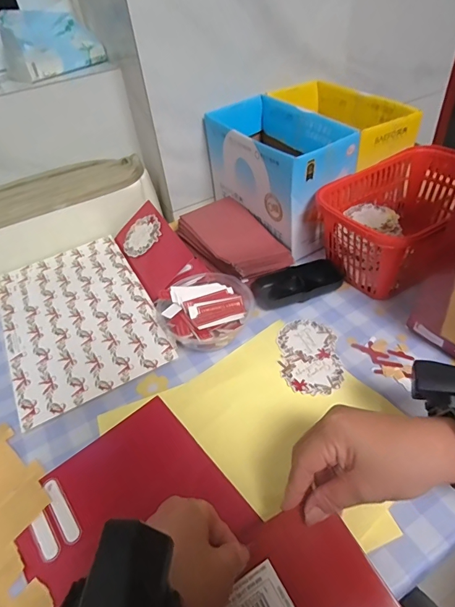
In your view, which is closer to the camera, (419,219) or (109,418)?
(109,418)

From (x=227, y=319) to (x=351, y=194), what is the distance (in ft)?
0.835

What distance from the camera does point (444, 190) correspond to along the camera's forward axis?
1.856 feet

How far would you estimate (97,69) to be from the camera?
2.037 ft

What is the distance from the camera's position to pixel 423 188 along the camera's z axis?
58.4cm

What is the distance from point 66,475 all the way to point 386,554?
0.293 meters

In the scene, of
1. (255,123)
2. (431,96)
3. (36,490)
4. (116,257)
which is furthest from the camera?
(431,96)

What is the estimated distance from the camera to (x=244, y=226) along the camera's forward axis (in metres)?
0.589

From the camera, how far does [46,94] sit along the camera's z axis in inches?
23.29

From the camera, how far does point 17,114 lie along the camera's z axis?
22.99 inches

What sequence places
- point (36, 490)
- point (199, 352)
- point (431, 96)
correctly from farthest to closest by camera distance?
point (431, 96)
point (199, 352)
point (36, 490)

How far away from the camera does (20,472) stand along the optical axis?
15.02 inches

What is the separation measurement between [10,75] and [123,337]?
1.581ft

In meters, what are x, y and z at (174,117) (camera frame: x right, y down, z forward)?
(-0.081, -0.283, 0.591)

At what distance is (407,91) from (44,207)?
892 millimetres

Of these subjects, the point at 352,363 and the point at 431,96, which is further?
the point at 431,96

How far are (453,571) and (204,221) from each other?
3.986 ft

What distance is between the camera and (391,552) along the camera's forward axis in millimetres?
309

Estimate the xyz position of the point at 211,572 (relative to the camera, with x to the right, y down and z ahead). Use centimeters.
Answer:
(-1.0, 15.7, 22.7)

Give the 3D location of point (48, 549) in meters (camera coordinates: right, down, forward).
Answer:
(-0.153, 0.210, 0.332)

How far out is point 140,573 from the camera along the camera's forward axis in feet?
0.549

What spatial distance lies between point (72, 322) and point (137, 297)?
87 mm

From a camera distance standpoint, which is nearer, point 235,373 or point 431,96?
point 235,373
